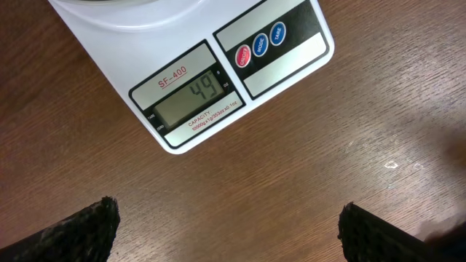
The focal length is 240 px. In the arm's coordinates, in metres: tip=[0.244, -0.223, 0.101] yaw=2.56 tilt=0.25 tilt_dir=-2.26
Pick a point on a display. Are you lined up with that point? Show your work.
Display: at (202, 90)
Where the gripper would land: (228, 144)
Offset right in the image ≈ -0.019 m
Offset up in the image ≈ 0.046 m
Image right, in the arm's axes = (cos(yaw), sin(yaw)) = (cos(2.56), sin(2.56)) = (-0.836, 0.549)
Image up, in the arm's axes = (-sin(yaw), cos(yaw)) = (-0.549, -0.836)
Move = offset right × image right + offset up × image up = -0.019 × (-0.836, 0.549) + 0.046 × (-0.549, -0.836) = (-0.009, -0.049) m
New position = tip + move = (0.244, -0.223) + (-0.009, -0.049) = (0.235, -0.272) m
Length of the move = √((-0.009)² + (-0.049)²) = 0.050 m
Lined up (within 0.02 m)? 0.050 ≥ 0.02, so no
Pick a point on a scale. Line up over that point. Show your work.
Scale: at (196, 58)
Where the gripper would land: (228, 144)
Offset right in the image ≈ -0.023 m
Offset up in the image ≈ 0.068 m
Image right, in the arm's axes = (cos(yaw), sin(yaw)) = (cos(2.56), sin(2.56)) = (-0.836, 0.549)
Image up, in the arm's axes = (-sin(yaw), cos(yaw)) = (-0.549, -0.836)
Move = offset right × image right + offset up × image up = -0.023 × (-0.836, 0.549) + 0.068 × (-0.549, -0.836) = (-0.018, -0.069) m
New position = tip + move = (0.244, -0.223) + (-0.018, -0.069) = (0.226, -0.292) m
Length of the move = √((-0.018)² + (-0.069)²) = 0.071 m
Lined up to begin with (within 0.02 m)? 0.071 ≥ 0.02, so no
